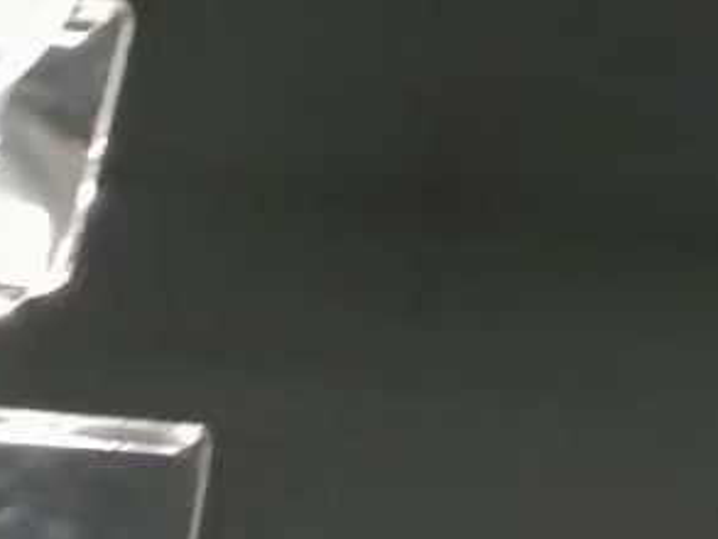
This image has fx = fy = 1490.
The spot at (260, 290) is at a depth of 50.1 cm.
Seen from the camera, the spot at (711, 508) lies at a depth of 45.1 cm.
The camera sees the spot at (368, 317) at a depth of 49.4 cm.
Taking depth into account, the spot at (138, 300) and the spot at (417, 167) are 11.2 cm apart.
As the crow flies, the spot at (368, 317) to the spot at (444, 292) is 2.8 cm.
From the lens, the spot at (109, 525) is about 44.3 cm away.
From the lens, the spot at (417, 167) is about 53.6 cm away.
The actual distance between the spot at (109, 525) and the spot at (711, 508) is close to 18.2 cm.
